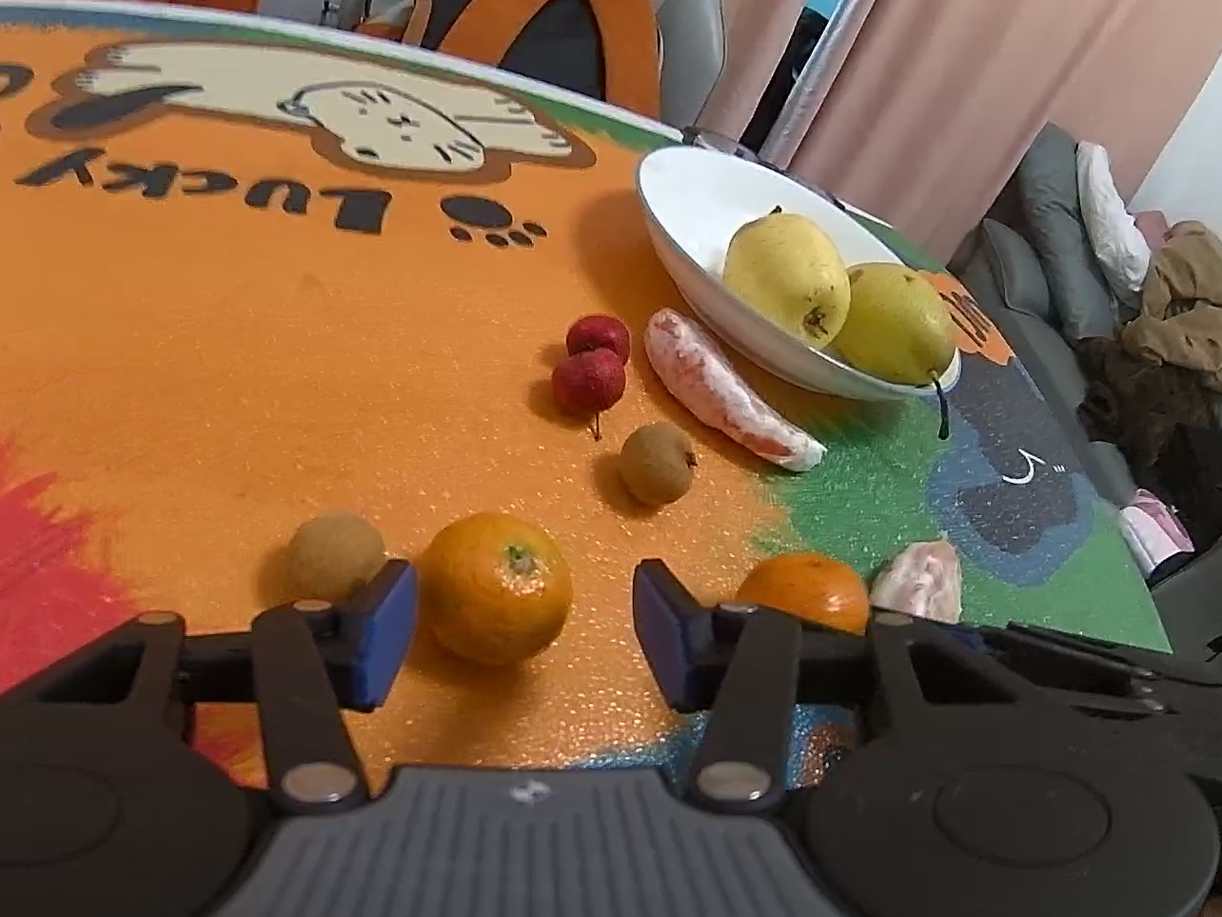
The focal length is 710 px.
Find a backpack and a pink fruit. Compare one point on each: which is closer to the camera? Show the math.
Backpack: pixel (521, 14), depth ~ 70.1 cm
Pink fruit: pixel (594, 332), depth ~ 26.8 cm
Comparison: 26.8 < 70.1
Closer: pink fruit
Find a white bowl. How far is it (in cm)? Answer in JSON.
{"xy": [700, 194], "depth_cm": 39.1}
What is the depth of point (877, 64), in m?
1.453
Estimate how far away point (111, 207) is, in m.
0.259
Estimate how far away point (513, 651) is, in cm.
16.9
